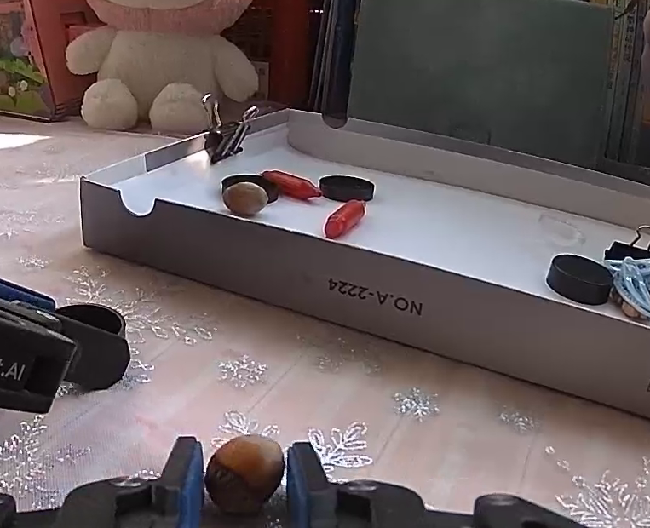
Operator: From where the camera stands, is point (175,278) or point (568,455) closer?
Robot: Point (568,455)
Operator: does point (329,127) exceed 12 inches in distance from the camera
Robot: Yes
Operator: For this photo, is point (270,408) or point (274,199) closer to the camera?
Robot: Point (270,408)
Operator: Answer this for the image: point (67,220) closer to the camera than point (106,62)?
Robot: Yes
Operator: Based on this photo, what's the distance between point (270,408) and point (568,455)?
Robot: 3.9 inches
